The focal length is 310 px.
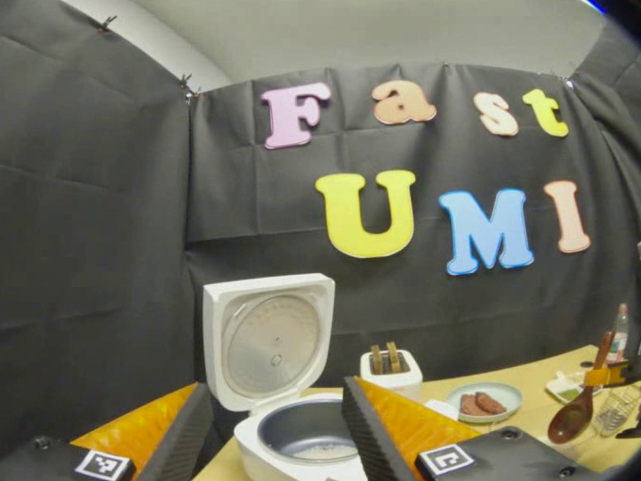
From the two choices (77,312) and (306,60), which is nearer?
(77,312)

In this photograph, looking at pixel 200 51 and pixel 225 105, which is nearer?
pixel 225 105

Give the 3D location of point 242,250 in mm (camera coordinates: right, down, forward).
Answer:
(-295, 44, 1108)

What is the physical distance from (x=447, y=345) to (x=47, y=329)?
1258 millimetres

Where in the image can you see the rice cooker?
(305, 456)

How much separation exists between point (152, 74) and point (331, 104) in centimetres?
82.2

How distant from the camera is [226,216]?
1.146m

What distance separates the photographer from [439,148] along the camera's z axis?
1.069 m

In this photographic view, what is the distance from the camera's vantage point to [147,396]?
74.8 cm

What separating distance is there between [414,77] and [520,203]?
0.758m

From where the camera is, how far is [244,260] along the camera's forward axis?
1099 mm

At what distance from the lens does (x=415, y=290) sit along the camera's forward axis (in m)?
1.015

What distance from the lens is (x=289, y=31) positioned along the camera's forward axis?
2.163 metres

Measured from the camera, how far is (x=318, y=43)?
7.618 ft

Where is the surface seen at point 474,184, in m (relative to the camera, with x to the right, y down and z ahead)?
(0.599, -0.242, 1.029)

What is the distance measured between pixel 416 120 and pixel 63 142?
1.256m

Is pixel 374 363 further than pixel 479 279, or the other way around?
pixel 479 279

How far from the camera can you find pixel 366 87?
117.0 cm
